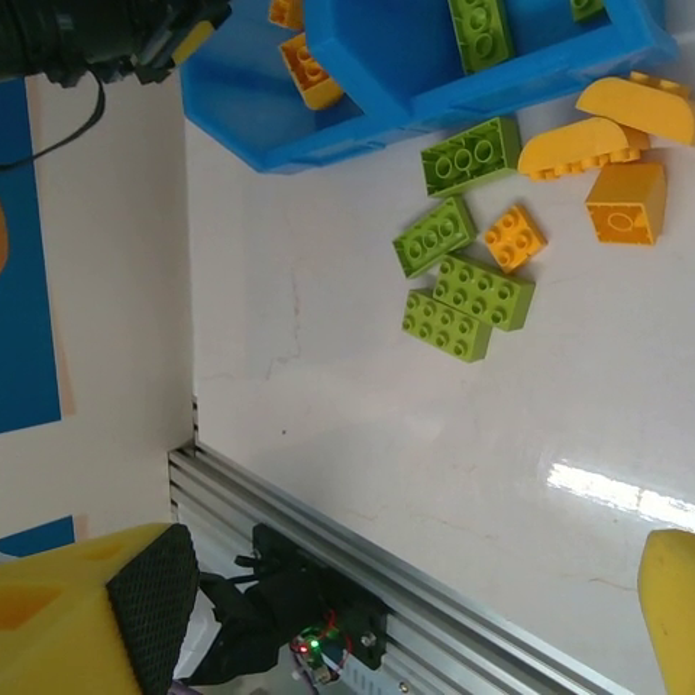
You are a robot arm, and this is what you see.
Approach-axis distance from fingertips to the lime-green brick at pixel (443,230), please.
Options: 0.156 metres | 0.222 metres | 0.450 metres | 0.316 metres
0.316 metres
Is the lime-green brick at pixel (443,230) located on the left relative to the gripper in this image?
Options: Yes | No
No
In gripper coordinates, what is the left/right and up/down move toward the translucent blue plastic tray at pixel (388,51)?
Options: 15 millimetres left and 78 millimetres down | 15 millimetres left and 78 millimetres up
15 millimetres left and 78 millimetres up
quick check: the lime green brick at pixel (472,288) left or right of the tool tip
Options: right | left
right
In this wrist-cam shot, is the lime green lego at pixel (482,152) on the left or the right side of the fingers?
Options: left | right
right
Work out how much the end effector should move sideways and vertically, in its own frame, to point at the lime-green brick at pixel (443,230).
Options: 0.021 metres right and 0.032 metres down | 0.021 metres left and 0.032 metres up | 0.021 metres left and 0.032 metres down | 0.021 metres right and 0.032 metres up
0.021 metres right and 0.032 metres down
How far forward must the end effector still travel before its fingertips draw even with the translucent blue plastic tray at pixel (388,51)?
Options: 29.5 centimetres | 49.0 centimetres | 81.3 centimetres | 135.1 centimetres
29.5 centimetres
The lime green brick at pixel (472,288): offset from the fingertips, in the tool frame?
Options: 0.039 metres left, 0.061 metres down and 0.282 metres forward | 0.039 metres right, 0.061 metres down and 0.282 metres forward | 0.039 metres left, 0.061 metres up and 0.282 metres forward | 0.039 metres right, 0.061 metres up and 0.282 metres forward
0.039 metres right, 0.061 metres down and 0.282 metres forward
